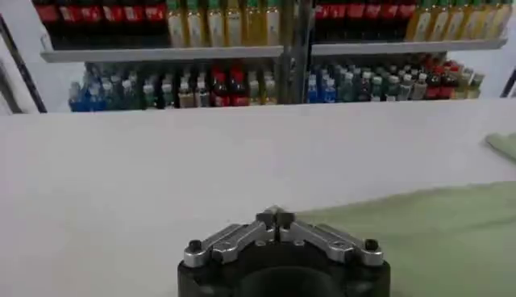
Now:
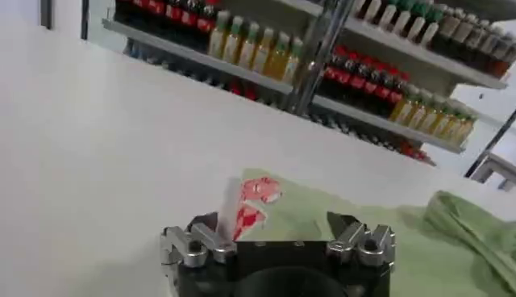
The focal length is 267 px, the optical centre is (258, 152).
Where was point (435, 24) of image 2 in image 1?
out of view
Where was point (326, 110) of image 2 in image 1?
[329, 57]
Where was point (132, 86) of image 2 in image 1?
[67, 179]
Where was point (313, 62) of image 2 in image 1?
[297, 5]
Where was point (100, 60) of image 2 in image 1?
[15, 145]
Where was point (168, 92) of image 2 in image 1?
[124, 159]
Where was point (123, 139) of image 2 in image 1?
out of view
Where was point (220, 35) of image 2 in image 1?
[178, 17]
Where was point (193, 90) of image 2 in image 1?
[162, 133]
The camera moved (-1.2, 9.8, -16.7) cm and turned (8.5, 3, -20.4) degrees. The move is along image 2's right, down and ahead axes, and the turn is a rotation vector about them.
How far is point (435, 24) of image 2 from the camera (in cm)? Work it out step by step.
Same point in image 1: out of view, so can't triangulate
Estimated depth ≈ 119.4 cm
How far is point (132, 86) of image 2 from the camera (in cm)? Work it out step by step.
Same point in image 1: (67, 179)
Lens distortion: small
Without the rotation = (67, 179) rotated by (-8.5, -3, 20.4) degrees = (39, 146)
Disparity in x = 39 - 132 = -93 px
Pixels from centre = 39 - 258 = -219 px
Depth = (focal length · move right - pixels from centre · move ahead) / disparity = (267 · (-1.2) - (-219) · (-16.7)) / (-93) = (-320.4 - 3657.3) / (-93) = -3977.7 / (-93) = 42.8 cm
